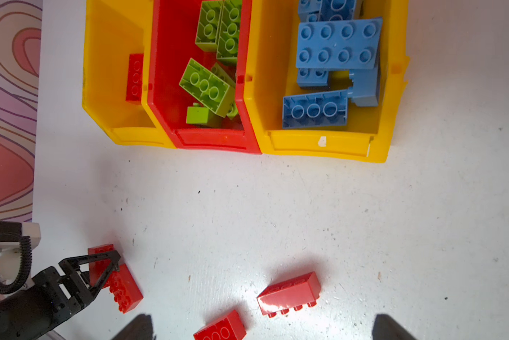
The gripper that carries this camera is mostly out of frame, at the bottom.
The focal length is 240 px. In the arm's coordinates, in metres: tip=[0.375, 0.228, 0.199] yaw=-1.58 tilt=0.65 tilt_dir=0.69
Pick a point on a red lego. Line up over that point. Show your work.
Red lego: pixel (223, 334)
Where the gripper would land: (331, 242)
Gap right in the image ~ -0.125 m
Gap up in the image ~ -0.111 m
Image right, in the arm's axes = (cos(yaw), sin(yaw)) = (cos(-1.58), sin(-1.58)) = (-0.009, -1.000)
Image up, in the arm's axes = (-sin(yaw), cos(yaw)) = (1.000, -0.009)
Move = gap right * image right + gap up * image up = -0.125 * (-0.009, -1.000) + (-0.111) * (1.000, -0.009) = (-0.110, 0.126) m
Goal = tip + move = (0.375, 0.228) + (-0.110, 0.126) = (0.265, 0.354) m
Length of the move = sqrt((-0.110)**2 + 0.126**2) = 0.167 m
Lined up before moving (within 0.02 m)? 0.167 >= 0.02, so no
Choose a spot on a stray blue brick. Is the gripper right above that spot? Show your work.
Stray blue brick: pixel (336, 45)
Where the gripper would land: (331, 242)
Gap right in the image ~ 0.017 m
Gap up in the image ~ 0.159 m
Image right, in the arm's axes = (cos(yaw), sin(yaw)) = (cos(-1.58), sin(-1.58)) = (-0.009, -1.000)
Image up, in the arm's axes = (-sin(yaw), cos(yaw)) = (1.000, -0.009)
Move = gap right * image right + gap up * image up = 0.017 * (-0.009, -1.000) + 0.159 * (1.000, -0.009) = (0.159, -0.018) m
Goal = tip + move = (0.375, 0.228) + (0.159, -0.018) = (0.534, 0.210) m
Length of the move = sqrt(0.159**2 + (-0.018)**2) = 0.160 m
Lined up (within 0.02 m)? 0.160 >= 0.02, so no
